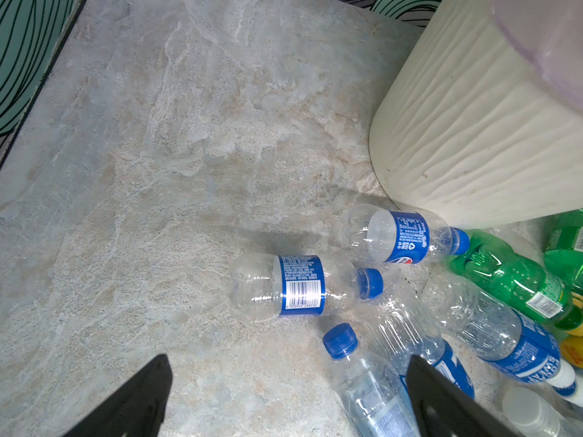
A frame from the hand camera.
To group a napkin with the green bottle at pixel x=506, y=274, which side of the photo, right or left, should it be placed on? Right.
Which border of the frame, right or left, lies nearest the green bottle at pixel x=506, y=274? Right.
